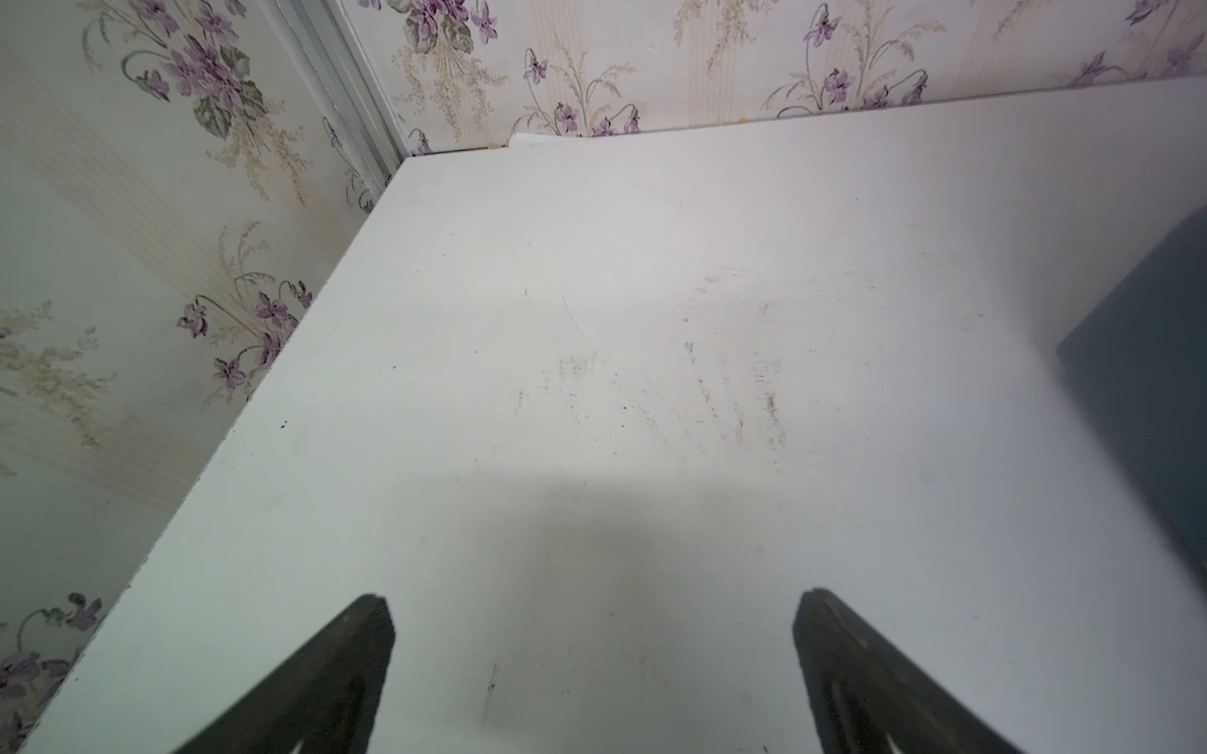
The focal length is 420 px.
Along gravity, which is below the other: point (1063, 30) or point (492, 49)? point (1063, 30)
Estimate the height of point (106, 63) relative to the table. about 0.135 m
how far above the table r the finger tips about 0.074 m
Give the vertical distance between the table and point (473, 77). about 0.043 m
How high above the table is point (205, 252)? about 0.039 m
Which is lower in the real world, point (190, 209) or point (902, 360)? point (902, 360)
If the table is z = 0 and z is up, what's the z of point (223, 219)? about 0.045 m
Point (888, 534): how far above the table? about 0.000 m
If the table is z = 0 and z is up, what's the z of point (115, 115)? about 0.116 m
